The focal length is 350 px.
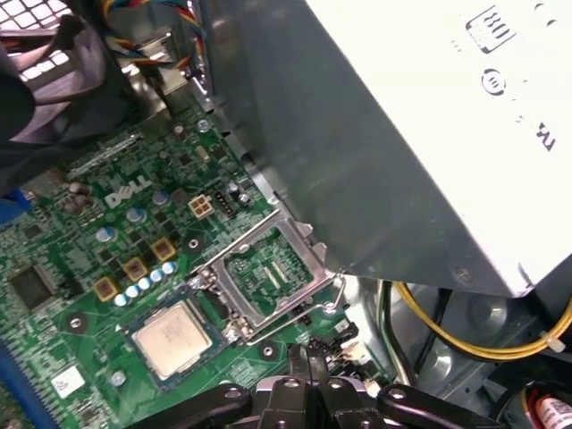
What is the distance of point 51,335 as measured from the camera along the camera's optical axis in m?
0.19

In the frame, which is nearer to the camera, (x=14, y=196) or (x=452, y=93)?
(x=452, y=93)

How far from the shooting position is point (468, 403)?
221mm

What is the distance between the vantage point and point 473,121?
7.8 centimetres

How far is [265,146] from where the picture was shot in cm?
17.6

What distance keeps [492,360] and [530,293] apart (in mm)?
92

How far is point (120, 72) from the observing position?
0.424 ft

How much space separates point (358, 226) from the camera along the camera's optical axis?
0.13 meters

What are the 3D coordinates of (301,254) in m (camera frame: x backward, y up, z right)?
(-0.190, -0.019, 0.008)

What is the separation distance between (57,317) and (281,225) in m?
0.13

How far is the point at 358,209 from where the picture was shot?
0.12 m

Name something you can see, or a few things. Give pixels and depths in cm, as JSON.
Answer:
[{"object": "white label", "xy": [428, 134], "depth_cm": 7.6}]

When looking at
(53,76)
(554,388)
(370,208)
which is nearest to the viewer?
(370,208)

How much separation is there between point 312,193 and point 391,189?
65 millimetres

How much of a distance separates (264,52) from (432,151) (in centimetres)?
6.4

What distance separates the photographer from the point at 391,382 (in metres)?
0.21

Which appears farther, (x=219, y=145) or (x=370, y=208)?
(x=219, y=145)

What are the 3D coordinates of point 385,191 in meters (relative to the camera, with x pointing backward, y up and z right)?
(-0.097, 0.007, 0.027)
